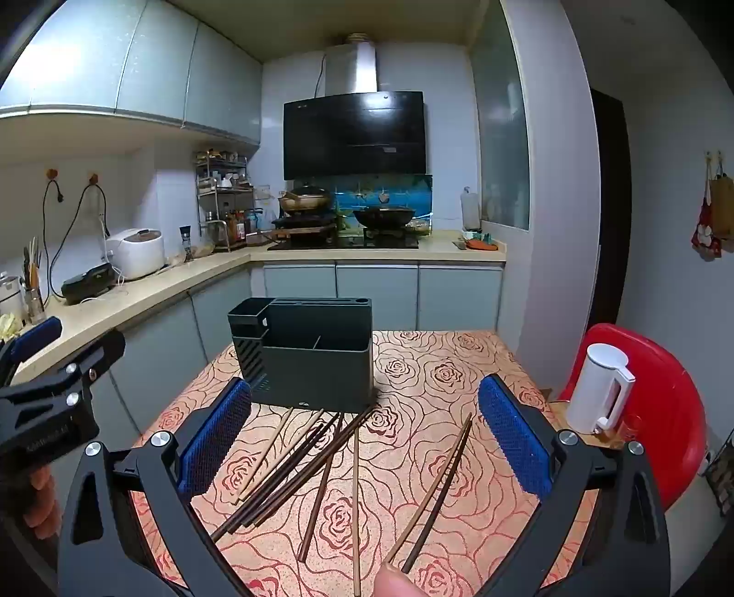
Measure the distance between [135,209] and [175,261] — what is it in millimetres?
419

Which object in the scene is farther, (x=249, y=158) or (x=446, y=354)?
(x=249, y=158)

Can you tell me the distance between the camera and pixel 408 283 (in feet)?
4.047

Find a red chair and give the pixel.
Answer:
(665,404)

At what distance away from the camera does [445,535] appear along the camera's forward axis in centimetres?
20.9

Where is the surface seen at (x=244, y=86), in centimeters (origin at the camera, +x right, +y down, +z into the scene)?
(-76.8, -136.3, 128.8)

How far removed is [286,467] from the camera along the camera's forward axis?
30.9cm

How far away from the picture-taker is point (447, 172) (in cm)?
154.4

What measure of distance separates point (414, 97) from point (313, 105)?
1.977 feet

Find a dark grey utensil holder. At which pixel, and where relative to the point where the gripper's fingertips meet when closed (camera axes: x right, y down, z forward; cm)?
(308, 358), offset (-8.2, 4.5, 26.0)

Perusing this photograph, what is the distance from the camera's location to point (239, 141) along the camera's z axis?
140.5cm

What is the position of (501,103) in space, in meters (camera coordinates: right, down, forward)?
(0.628, -0.909, 0.953)

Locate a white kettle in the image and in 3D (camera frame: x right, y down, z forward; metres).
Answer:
(597,391), at (0.592, 0.230, 0.511)

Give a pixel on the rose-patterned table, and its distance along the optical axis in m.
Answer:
[436, 368], 0.531 m

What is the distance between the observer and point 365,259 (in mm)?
1233

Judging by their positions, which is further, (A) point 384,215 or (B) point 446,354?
(A) point 384,215

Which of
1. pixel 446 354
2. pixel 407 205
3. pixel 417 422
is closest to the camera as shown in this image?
pixel 417 422

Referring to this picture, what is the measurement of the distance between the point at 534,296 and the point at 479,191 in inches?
36.34

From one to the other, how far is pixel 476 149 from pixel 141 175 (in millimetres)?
1917

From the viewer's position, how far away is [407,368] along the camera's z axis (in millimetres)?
534

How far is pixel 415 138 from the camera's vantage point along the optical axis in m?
1.401
